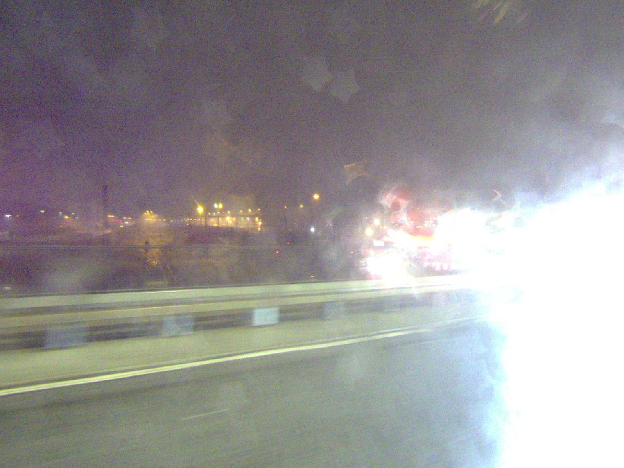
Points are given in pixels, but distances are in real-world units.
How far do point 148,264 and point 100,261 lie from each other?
0.83 meters

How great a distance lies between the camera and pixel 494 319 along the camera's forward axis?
7.60 metres

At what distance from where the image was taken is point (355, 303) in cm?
799

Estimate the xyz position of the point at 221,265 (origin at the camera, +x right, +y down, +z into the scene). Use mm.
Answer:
(-1962, 665, 8732)

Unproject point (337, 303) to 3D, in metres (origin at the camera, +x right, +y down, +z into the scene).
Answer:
(0.48, 1.28, 7.75)

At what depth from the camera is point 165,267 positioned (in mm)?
8013

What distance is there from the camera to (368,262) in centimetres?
1119

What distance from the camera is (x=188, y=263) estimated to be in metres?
8.30

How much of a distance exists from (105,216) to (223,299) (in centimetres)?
5600

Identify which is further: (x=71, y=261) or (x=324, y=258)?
(x=324, y=258)

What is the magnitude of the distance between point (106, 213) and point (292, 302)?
55.3m

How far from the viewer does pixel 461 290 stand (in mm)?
9773

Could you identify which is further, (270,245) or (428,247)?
(428,247)

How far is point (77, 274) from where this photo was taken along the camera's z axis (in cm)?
719

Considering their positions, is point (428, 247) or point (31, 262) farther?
point (428, 247)

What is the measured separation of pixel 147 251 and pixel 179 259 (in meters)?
0.70

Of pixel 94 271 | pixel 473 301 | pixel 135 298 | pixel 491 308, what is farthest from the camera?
pixel 473 301

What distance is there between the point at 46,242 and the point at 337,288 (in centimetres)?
508

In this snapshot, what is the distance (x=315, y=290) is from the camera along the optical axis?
255 inches

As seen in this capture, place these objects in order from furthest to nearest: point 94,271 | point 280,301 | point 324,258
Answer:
point 324,258, point 94,271, point 280,301

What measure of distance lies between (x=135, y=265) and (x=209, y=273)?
1467mm

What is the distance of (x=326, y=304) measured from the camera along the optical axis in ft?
22.7

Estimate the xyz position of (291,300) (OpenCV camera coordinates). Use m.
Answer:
(-0.32, 0.98, 6.20)
